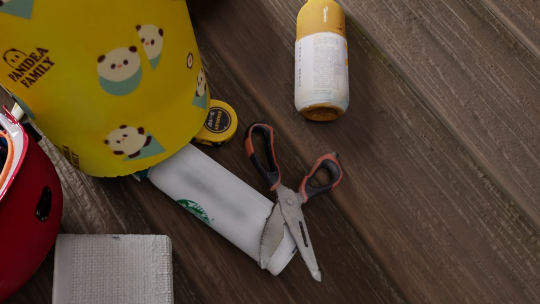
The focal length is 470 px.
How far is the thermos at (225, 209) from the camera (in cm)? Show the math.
Edge pixels: (158, 163), (292, 257)
Real size parallel to the image plane ≈ 18.9 cm
Apparent size = √((292 − 158)² + (257 − 163)²) = 164 px
Depth = focal length × real size ÷ apparent size = 470 × 18.9 ÷ 164 = 54.2 cm
